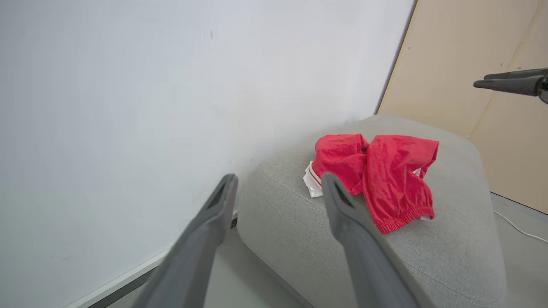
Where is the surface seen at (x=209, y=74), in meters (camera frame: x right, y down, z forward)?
(-0.142, -0.195, 0.452)

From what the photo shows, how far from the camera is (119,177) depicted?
39.6cm

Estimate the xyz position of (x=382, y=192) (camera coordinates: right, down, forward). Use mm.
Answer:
(201, 55, 379)

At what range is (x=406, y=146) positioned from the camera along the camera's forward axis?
407 mm

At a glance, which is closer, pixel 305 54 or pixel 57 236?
pixel 57 236

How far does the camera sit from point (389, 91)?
1.436 meters

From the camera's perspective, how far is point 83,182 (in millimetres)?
354

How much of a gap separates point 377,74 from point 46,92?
1492 millimetres

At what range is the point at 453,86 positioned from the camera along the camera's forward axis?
1.202m

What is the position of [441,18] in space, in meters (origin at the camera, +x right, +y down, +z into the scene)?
(0.961, -0.832, 1.131)

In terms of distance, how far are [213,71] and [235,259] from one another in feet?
1.790

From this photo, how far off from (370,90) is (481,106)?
2.052 feet

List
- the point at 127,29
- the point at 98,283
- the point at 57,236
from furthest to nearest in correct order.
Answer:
the point at 98,283 → the point at 57,236 → the point at 127,29

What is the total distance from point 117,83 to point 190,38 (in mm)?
156

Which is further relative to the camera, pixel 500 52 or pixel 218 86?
pixel 500 52

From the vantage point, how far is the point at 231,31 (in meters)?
0.449

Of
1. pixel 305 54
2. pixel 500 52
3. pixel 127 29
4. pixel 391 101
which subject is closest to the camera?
pixel 127 29

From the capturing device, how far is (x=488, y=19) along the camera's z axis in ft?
3.295

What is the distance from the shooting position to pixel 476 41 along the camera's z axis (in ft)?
3.501

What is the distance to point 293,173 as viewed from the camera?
0.497 m

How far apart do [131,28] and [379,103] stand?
170.0 cm

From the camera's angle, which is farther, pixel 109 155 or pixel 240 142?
pixel 240 142

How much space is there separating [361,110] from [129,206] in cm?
135.7
